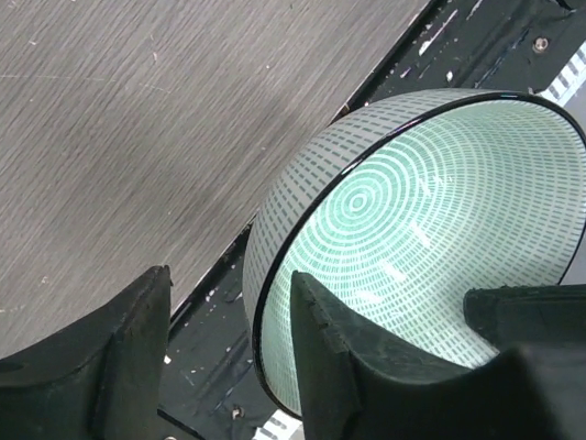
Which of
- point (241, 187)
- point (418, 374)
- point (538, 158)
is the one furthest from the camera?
point (241, 187)

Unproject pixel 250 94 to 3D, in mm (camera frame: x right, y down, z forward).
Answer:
(-29, -82, 309)

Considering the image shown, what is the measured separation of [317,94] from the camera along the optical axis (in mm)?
324

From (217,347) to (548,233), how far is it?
238mm

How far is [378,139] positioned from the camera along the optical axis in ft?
0.37

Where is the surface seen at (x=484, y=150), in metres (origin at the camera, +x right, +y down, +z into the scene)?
(0.056, -0.021, 0.149)

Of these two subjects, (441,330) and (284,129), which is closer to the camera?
(441,330)

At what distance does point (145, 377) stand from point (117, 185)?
0.699ft

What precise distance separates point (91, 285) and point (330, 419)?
0.845 feet

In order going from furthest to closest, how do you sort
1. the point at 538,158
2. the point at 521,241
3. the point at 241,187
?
the point at 241,187 > the point at 521,241 > the point at 538,158

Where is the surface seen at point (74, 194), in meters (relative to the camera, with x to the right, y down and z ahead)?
(-0.138, -0.016, 0.285)

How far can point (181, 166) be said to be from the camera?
0.30 m

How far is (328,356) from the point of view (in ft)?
0.28

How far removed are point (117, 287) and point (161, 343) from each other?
0.657ft

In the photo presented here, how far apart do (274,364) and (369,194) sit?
0.06m

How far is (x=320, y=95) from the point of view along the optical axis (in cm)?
32.5

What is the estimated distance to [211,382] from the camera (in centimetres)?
34.1

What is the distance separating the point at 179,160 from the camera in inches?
11.91

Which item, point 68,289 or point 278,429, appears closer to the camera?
point 68,289

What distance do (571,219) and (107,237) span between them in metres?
0.25

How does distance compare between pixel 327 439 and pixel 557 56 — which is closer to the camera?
pixel 327 439

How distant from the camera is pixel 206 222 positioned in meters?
0.32

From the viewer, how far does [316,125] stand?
328 mm
